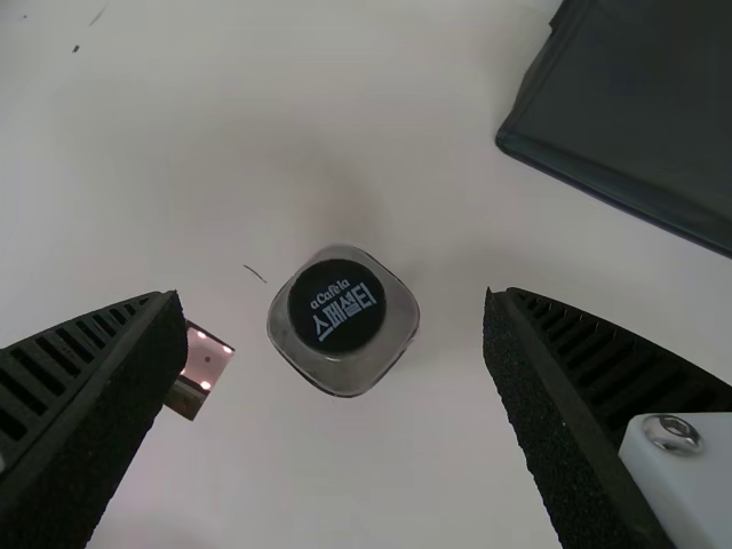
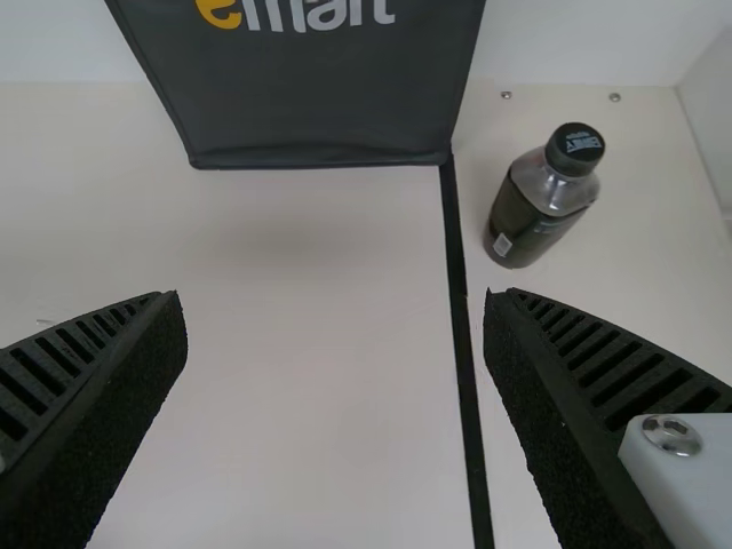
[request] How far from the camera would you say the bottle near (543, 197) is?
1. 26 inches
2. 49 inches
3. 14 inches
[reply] 3
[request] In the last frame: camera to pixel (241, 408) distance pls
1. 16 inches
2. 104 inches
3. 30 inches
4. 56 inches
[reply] 1
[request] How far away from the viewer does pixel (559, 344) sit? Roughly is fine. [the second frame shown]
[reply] 4 inches
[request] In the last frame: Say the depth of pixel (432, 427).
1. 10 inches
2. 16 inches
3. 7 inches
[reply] 2
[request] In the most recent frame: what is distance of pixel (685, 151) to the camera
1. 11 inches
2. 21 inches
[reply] 2
